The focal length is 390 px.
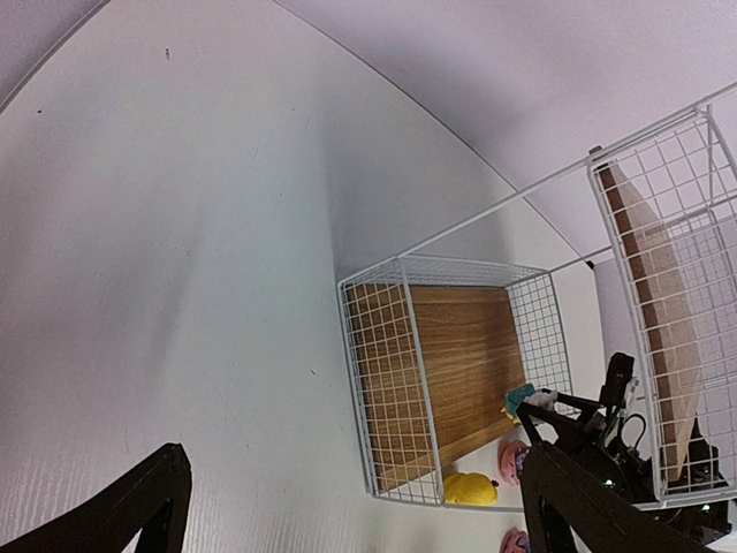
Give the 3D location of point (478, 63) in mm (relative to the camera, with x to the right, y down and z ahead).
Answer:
(178, -302, 503)

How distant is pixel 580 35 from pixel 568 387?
57.8 cm

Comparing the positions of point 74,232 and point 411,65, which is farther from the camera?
point 411,65

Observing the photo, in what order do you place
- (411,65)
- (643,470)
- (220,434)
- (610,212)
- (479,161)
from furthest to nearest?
1. (479,161)
2. (411,65)
3. (643,470)
4. (220,434)
5. (610,212)

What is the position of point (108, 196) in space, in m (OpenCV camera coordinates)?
(-0.183, -0.054, 0.247)

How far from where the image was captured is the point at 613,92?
49.8 centimetres

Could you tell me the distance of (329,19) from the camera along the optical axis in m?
0.47

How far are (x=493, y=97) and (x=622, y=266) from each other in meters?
0.47

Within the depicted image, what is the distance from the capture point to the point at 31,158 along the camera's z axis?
21.1 centimetres

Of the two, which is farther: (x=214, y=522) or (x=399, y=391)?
(x=399, y=391)

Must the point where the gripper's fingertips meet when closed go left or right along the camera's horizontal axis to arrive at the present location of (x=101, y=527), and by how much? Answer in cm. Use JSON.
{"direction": "left", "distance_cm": 4.9}

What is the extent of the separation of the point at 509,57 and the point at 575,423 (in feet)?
1.60

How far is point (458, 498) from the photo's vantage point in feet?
1.11

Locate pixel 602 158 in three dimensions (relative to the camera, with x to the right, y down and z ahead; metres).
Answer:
(0.136, -0.062, 0.182)

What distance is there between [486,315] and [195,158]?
0.38 metres

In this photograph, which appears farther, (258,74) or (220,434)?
(258,74)

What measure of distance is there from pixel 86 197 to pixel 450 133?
1.749ft

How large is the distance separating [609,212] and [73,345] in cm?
33.0

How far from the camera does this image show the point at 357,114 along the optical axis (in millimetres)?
461

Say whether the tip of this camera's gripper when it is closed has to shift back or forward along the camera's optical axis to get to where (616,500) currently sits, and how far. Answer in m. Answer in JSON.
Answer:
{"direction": "back", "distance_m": 0.035}

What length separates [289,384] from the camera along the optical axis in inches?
11.78

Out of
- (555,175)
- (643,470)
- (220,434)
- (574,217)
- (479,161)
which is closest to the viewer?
(555,175)

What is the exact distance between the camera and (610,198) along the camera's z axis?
0.591 feet

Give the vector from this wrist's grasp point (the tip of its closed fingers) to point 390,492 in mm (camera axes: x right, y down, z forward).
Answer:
(32, 153, 229)

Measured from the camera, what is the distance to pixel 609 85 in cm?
48.7

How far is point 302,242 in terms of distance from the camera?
349mm

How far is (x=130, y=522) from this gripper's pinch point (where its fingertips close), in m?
0.06
